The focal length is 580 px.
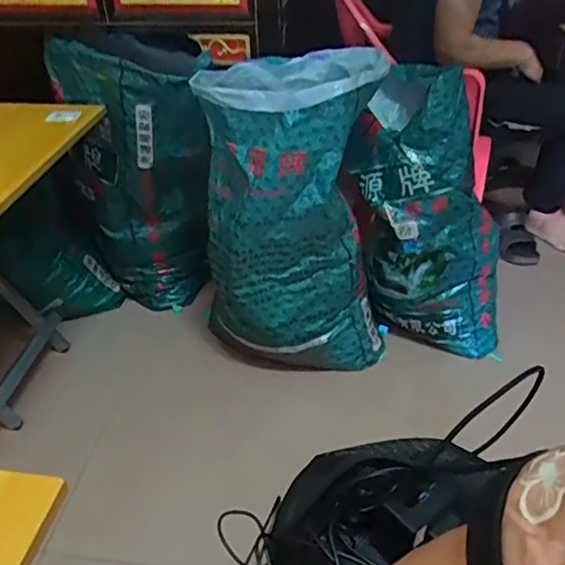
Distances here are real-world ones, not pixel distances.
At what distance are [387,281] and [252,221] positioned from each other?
353mm

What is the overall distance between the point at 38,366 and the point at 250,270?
537mm

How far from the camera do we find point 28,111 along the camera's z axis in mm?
1057

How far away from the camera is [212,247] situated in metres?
1.077

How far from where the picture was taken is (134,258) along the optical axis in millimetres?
1301

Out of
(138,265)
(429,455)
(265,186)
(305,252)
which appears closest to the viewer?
(429,455)

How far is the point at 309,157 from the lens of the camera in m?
0.901

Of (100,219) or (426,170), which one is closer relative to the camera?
(426,170)

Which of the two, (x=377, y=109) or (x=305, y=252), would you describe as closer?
(x=305, y=252)

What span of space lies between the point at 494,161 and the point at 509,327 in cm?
44.8

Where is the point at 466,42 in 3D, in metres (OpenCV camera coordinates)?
(0.384, -0.500, 1.218)

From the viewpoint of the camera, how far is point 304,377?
123.9cm

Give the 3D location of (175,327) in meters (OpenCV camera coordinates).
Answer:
(-0.230, 0.096, 1.257)

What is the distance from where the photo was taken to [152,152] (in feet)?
3.652

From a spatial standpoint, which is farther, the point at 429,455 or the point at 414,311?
the point at 414,311

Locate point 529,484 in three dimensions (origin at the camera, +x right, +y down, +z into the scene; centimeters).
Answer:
(11.3, 9.3, 26.8)

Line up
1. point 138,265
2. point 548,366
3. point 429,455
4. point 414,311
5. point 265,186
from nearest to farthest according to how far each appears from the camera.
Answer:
point 429,455 < point 265,186 < point 414,311 < point 138,265 < point 548,366

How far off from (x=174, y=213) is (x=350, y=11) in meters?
0.562

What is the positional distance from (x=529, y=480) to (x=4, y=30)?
112.3cm

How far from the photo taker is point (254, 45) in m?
1.047

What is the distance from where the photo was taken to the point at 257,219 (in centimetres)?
96.9

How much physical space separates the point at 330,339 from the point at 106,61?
64.9cm

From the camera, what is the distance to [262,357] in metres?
1.230
